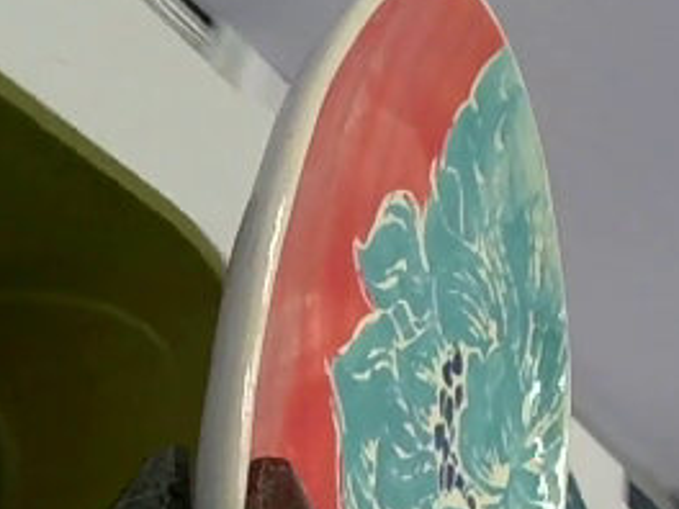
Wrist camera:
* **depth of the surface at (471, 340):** 23.3cm
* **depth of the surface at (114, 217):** 33.8cm
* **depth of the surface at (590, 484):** 89.3cm
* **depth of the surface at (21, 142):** 31.4cm
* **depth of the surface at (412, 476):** 21.1cm
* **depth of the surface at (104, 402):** 38.9cm
